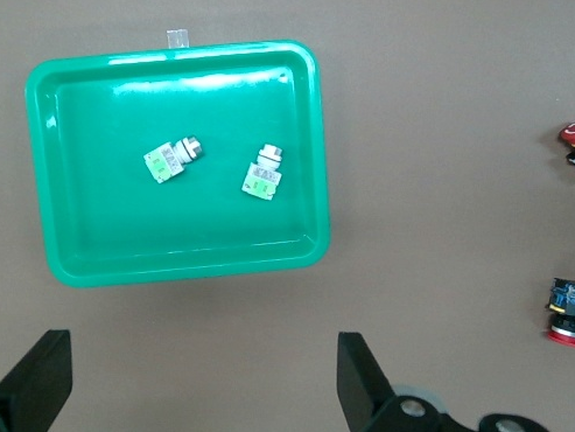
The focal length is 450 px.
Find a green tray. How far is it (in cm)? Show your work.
Location: (118, 227)
Edge pixels: (36, 176), (324, 150)
Size in the image = sqrt((324 - 36)^2 + (176 - 150)^2) = 289 px
Physical size: about 33.1 cm
Depth = focal length * physical size / size in the image = 450 * 33.1 / 289 = 51.5 cm
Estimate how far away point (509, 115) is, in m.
0.555
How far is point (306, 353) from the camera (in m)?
0.577
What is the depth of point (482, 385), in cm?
58.9
